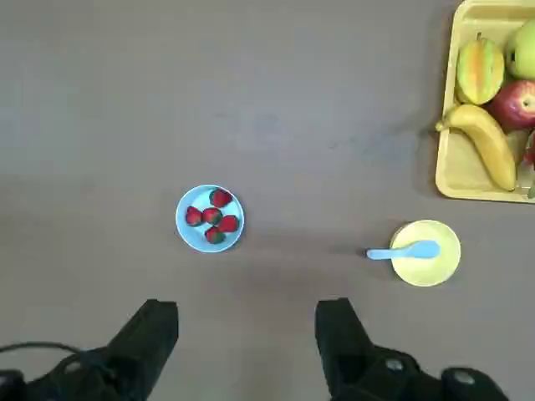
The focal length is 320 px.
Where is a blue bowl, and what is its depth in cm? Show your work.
Position in the image: (197, 196)
Endpoints: (175, 218), (243, 218)
Size in pixels = 243 − 175 = 68 px
True size ≈ 11.8 cm
Depth = focal length × true size / size in pixels = 320 × 11.8 / 68 = 55.5 cm
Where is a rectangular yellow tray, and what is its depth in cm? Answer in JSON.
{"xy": [461, 177], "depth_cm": 58.5}
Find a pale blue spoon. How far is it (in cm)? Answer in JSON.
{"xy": [420, 250], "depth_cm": 57.8}
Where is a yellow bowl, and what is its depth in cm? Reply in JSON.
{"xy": [419, 271], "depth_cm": 58.8}
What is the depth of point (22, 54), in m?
0.585
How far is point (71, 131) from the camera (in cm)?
59.8
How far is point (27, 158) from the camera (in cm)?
60.7
